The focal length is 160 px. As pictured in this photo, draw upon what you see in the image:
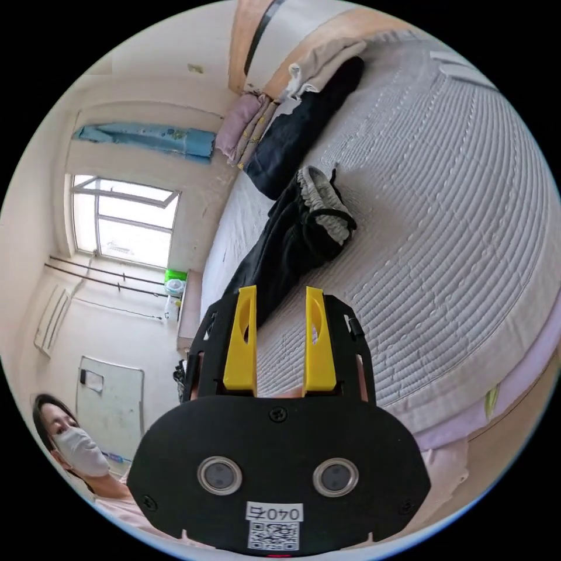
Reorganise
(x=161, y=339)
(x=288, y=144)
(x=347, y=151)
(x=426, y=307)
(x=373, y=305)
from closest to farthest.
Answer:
(x=426, y=307), (x=373, y=305), (x=347, y=151), (x=288, y=144), (x=161, y=339)

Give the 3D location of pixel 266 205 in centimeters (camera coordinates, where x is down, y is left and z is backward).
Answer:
(-32.8, 6.5, -61.5)

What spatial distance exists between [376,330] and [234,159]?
6.591 ft

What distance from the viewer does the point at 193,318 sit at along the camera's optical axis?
7.527 ft

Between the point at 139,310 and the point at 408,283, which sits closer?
the point at 408,283

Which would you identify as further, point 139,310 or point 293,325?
point 139,310

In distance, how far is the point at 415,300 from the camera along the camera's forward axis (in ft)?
0.507

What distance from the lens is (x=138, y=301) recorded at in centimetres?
225.0

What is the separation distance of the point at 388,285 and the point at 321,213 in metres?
0.141

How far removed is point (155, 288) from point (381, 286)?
345.0 cm

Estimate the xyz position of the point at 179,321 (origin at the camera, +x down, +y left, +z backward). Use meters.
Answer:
(0.513, 1.561, -2.161)

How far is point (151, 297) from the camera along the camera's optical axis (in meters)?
2.442

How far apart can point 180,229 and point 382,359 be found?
9.968 ft

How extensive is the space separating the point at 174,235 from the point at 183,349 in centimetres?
189.4

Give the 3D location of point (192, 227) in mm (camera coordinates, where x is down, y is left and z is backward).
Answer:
(-999, 1492, -2378)

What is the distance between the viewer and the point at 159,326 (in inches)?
88.10

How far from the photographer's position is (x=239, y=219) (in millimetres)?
1025

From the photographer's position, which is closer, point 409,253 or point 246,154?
point 409,253

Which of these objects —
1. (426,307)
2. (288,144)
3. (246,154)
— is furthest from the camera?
(246,154)

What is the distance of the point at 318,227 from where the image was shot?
24.4 centimetres

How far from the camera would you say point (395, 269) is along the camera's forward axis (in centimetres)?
18.2

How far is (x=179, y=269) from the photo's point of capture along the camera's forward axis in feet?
9.454

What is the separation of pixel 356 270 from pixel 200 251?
9.880ft
